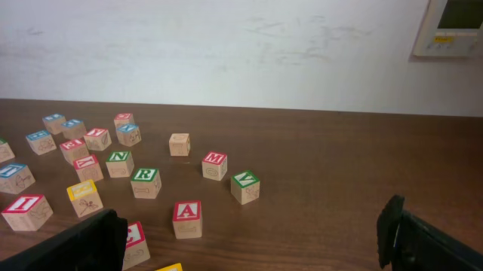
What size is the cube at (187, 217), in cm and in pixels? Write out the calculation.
Physical span ≈ 4.2 cm
Edge pixels: (187, 201), (187, 238)
Span in the image = 238 - 201 = 37 px
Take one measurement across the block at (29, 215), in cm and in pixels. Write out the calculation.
Physical span ≈ 4.5 cm
Edge pixels: (17, 198), (38, 227)
Span in the image = √((38 - 17)² + (227 - 198)²) = 36 px
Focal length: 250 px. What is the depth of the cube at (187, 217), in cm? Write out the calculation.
Depth = focal length × physical span / span in the image = 250 × 4.2 / 37 = 28.4 cm
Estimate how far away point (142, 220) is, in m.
0.310
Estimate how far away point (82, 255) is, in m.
0.070
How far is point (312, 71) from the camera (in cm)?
56.8
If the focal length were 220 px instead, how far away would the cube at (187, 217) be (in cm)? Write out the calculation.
Depth = focal length × physical span / span in the image = 220 × 4.2 / 37 = 25.0 cm
